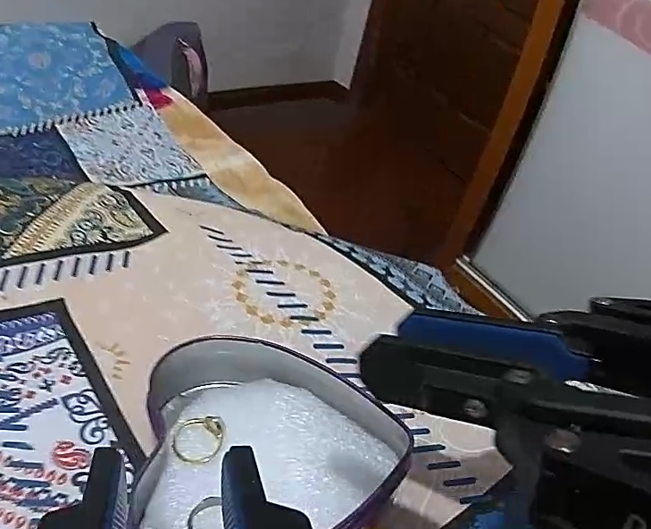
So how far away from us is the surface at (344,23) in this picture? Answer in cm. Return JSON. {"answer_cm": 212.7}
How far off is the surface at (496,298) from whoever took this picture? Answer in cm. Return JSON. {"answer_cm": 130.3}
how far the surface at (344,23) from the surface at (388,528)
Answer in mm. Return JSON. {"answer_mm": 2222}
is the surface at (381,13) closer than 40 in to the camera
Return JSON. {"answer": false}
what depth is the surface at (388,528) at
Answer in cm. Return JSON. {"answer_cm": 19.0}
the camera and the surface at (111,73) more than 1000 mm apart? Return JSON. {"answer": false}
